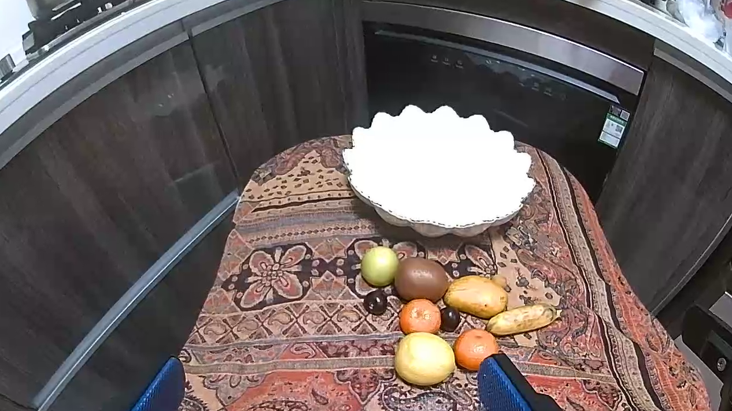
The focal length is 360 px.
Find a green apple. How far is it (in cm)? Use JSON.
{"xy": [379, 266], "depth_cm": 41.7}
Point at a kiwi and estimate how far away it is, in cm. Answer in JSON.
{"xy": [421, 279], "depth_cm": 38.7}
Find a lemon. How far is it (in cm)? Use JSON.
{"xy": [424, 359], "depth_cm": 32.8}
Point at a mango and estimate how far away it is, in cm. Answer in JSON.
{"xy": [474, 296], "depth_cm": 38.0}
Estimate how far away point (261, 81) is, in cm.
58.6
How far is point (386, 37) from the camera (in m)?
0.66
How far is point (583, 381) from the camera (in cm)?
30.6
